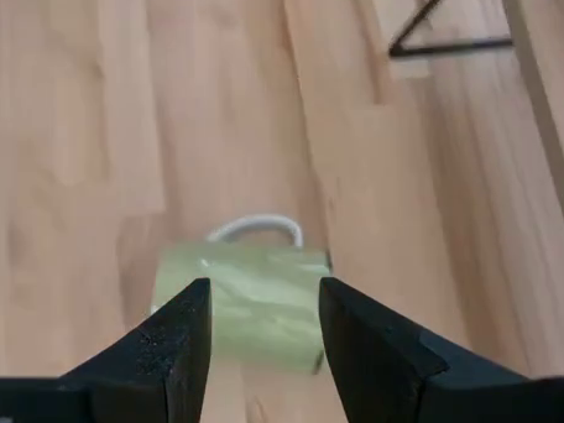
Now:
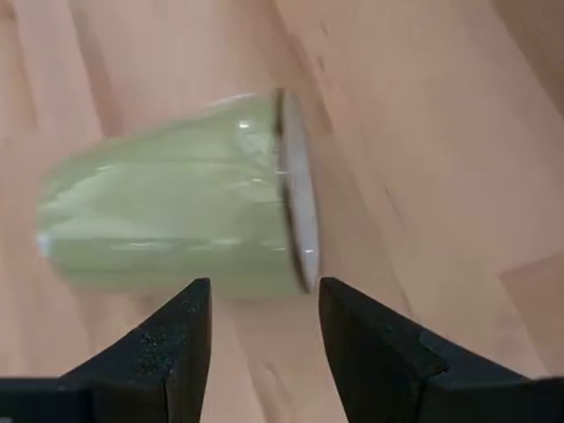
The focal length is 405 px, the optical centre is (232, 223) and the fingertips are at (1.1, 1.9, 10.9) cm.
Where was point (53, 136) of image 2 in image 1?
[121, 191]
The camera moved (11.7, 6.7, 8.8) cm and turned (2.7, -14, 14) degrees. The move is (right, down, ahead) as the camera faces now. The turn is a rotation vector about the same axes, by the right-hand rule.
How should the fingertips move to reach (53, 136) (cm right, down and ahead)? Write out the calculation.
Same point in image 1: (121, 191)
Lens distortion: small
Corrected for the turn = (121, 191) rotated by (-2.7, 14, -14) degrees = (220, 226)
Shift in x = 220 - 53 = 167 px
Pixels from centre = 220 - 232 = -12 px
Depth = (focal length · move right - pixels from centre · move ahead) / shift = (405 · 11.7 - (-12) · 8.8) / 167 = (4738.5 - (-105.6)) / 167 = 4844.1 / 167 = 29.0 cm
Right of the camera = (x - centre x) · depth / focal length = (53 - 232) · 29.0 / 405 = -12.8 cm
Down from the camera = (y - centre y) · depth / focal length = (136 - 223) · 29.0 / 405 = -6.2 cm
Offset = (right, down, depth) - fingertips = (-12.8, -6.2, 29.0) - (1.1, 1.9, 10.9) = (-13.9, -8.1, 18.1) cm
If I closed now, would that point be between the fingertips? no
